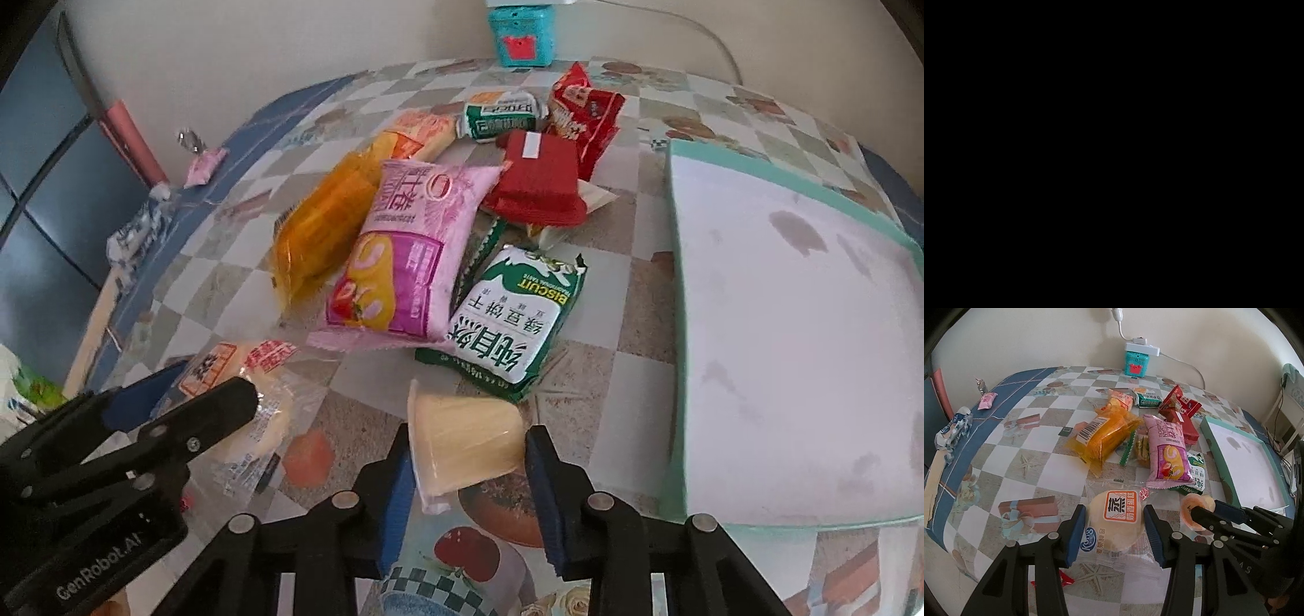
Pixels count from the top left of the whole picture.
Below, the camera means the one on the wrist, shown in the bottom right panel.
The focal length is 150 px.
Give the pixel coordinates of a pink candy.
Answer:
(986, 400)

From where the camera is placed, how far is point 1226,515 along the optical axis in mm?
137

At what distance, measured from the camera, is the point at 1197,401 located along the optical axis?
1.252 feet

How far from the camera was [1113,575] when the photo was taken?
0.13 meters

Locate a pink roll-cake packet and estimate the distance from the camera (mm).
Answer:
(1166, 450), 162 mm

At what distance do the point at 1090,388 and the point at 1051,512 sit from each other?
12.97 inches

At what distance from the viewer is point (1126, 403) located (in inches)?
10.47

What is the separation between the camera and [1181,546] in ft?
0.21

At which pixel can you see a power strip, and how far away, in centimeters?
[1142,349], 34.7 centimeters

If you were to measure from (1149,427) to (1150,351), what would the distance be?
14.85 inches

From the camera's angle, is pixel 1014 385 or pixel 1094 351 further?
pixel 1094 351

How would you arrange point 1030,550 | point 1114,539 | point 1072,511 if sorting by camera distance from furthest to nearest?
point 1072,511, point 1114,539, point 1030,550

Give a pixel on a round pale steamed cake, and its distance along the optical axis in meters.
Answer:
(1111, 535), 0.103 meters

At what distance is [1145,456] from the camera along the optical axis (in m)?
0.20

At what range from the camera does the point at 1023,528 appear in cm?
14.8

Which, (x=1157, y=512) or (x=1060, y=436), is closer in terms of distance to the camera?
(x=1157, y=512)

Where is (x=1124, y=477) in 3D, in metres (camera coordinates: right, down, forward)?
(0.015, 0.010, 0.203)

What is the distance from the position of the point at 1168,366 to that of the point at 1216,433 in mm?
342

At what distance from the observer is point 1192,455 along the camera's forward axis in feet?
0.67

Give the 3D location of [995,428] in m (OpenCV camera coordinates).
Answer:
(-0.272, -0.100, 0.244)

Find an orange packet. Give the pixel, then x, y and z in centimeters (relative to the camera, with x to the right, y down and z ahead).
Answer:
[1104,436], at (-1.1, -4.6, 18.8)

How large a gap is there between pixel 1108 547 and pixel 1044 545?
0.172 ft
